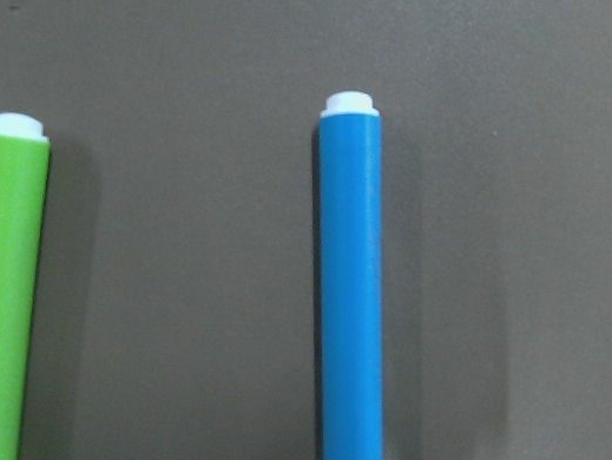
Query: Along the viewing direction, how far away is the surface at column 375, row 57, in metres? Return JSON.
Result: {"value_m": 0.148}
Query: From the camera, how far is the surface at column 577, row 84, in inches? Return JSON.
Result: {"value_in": 5.9}
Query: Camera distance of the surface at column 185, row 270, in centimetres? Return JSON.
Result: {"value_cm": 15.0}
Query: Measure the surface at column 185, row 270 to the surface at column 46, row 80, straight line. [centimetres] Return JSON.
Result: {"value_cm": 6.4}
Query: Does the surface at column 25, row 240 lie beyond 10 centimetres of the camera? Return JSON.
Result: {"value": true}
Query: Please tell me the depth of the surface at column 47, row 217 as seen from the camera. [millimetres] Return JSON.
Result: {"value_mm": 148}
